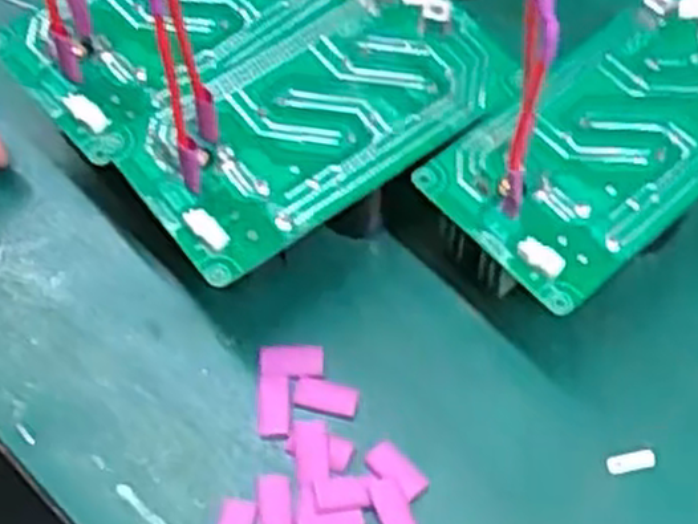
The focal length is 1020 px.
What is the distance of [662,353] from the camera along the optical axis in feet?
1.36

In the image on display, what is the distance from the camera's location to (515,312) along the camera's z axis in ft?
1.39

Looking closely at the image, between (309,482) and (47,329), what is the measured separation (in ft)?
0.42

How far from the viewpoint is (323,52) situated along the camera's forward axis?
0.42m

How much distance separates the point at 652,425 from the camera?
40.0cm

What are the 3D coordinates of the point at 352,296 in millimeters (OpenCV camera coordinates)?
(1, 15, 429)

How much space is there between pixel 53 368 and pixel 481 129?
0.644 feet

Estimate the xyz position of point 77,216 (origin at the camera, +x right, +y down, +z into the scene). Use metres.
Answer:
(-0.119, -0.019, 0.456)

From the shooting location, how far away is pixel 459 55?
426mm

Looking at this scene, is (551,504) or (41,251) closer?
(551,504)

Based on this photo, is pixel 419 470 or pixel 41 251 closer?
pixel 419 470

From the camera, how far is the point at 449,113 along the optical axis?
411 mm

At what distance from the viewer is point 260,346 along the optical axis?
0.41m

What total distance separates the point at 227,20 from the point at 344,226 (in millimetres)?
97

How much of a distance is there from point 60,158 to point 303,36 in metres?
0.12

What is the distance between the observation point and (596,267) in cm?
37.7

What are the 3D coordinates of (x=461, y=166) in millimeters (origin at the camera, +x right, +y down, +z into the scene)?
(43, -36, 398)

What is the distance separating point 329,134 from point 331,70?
0.103 ft

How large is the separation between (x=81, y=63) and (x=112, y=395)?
0.13 meters

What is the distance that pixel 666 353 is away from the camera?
1.361 feet

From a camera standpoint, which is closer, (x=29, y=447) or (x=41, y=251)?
(x=29, y=447)
